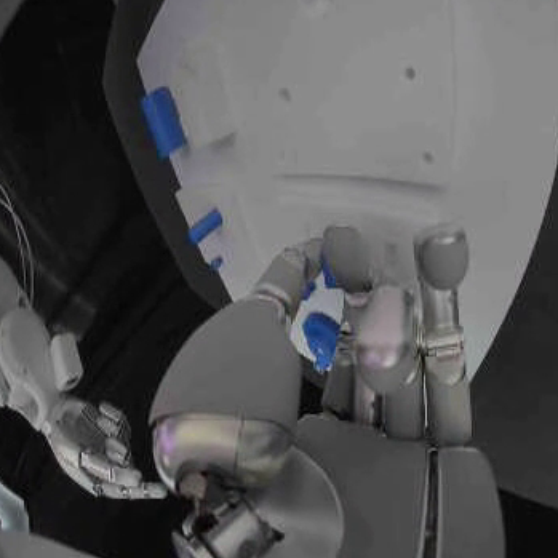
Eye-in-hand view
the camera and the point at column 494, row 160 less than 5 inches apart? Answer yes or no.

Yes.

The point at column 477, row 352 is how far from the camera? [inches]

Estimated at 4.1 inches.

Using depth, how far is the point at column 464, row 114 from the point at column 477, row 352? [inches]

About 4.9 inches apart.

